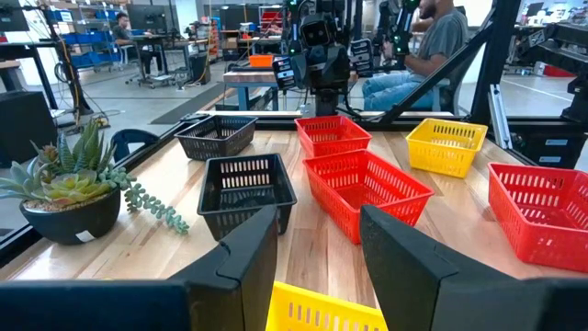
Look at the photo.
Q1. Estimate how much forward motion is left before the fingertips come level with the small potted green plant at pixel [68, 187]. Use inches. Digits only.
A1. 8.3

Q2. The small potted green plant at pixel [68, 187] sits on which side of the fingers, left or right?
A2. left

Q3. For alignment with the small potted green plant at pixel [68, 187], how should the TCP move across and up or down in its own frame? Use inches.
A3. left 10.7, down 3.1

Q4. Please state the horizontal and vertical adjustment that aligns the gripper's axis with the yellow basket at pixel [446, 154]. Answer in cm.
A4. right 23.6, down 9.1

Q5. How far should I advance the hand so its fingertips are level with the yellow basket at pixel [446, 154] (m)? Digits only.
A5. 0.372

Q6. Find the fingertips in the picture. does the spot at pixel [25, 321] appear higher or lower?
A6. lower

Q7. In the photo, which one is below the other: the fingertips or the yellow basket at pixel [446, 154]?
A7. the fingertips

